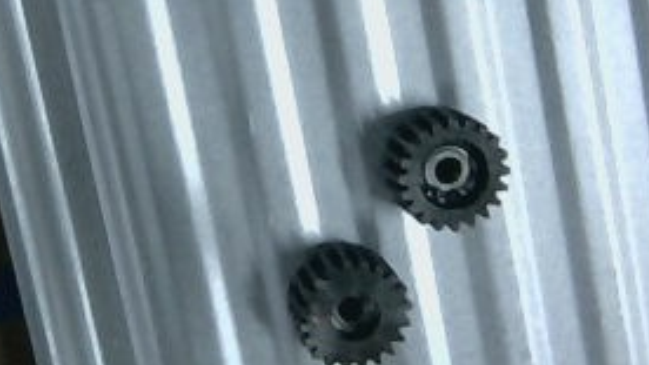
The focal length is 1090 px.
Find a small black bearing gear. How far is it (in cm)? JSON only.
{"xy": [351, 307], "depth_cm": 20.7}
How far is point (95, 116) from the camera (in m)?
0.203
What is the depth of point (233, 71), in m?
0.206
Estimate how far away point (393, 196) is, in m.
0.207
